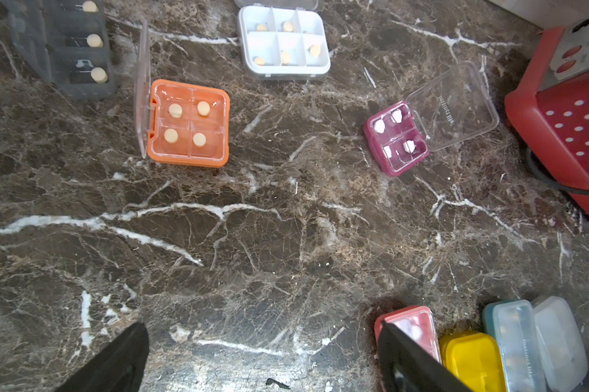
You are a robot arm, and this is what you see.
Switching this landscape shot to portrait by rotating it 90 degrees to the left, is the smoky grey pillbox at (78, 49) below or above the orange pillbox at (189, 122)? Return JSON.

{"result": "below"}

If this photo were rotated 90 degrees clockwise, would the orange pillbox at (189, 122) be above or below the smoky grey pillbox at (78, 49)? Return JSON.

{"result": "below"}

